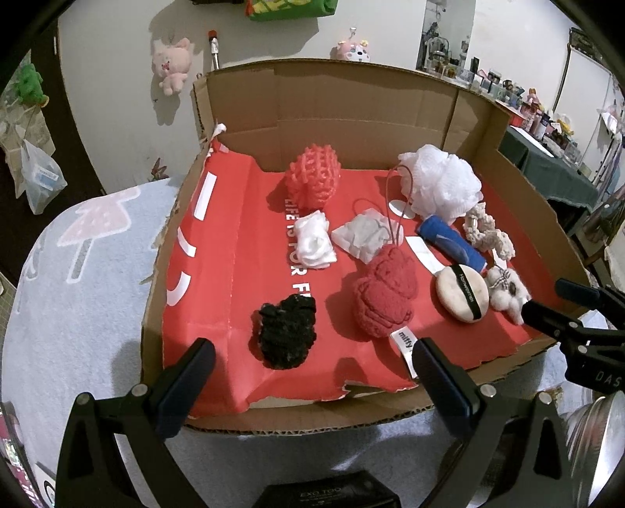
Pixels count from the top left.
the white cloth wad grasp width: 2.7 cm
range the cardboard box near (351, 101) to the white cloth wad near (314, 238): 16.1 cm
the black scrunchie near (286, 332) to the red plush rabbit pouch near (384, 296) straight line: 6.2 cm
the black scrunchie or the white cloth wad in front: The black scrunchie
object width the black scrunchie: 3.5 cm
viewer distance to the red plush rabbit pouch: 14.2 cm
